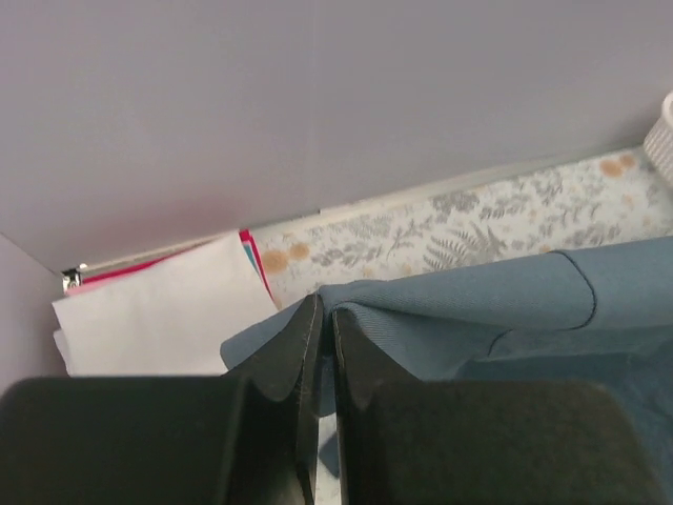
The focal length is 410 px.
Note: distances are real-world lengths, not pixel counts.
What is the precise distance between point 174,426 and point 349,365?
5.7cm

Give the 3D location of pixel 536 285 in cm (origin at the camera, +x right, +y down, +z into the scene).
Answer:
(6.6, 0.9, 13.0)

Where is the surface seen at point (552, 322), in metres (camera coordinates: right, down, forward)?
(0.076, 0.022, 0.138)

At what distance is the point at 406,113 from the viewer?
523 millimetres

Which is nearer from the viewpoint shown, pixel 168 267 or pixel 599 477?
pixel 599 477

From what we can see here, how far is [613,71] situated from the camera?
0.59 meters

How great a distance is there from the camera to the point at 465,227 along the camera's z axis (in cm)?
64.5

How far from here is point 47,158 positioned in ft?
1.33

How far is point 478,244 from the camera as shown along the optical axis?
2.074 feet

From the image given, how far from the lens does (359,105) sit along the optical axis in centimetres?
48.6

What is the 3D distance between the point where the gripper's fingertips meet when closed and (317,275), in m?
0.45

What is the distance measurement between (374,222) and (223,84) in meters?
0.32

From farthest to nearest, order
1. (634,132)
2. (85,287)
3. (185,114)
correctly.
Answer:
(634,132), (85,287), (185,114)

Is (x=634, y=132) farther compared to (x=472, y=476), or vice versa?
(x=634, y=132)

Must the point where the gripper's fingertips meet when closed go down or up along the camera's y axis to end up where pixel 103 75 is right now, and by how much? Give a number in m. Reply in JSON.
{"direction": "up", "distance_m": 0.175}

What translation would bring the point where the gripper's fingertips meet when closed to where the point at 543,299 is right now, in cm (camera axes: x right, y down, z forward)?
(7.0, -0.4, -1.8)

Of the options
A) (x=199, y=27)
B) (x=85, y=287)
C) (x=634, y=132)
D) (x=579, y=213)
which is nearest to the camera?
(x=199, y=27)

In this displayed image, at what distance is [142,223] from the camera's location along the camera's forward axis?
1.769 ft

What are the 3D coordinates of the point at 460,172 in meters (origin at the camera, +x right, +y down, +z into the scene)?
(0.220, -0.141, 0.688)

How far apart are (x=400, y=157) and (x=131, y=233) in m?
0.39

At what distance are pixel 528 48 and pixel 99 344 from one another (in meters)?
0.61

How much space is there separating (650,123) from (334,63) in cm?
64.4

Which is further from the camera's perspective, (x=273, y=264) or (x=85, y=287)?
(x=273, y=264)

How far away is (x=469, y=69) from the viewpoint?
1.624 ft

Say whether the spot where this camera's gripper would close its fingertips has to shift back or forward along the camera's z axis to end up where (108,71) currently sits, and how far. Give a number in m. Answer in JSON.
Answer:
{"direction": "forward", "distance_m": 0.203}

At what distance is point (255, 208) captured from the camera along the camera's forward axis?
592 millimetres

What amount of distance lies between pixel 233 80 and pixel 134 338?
0.30 metres
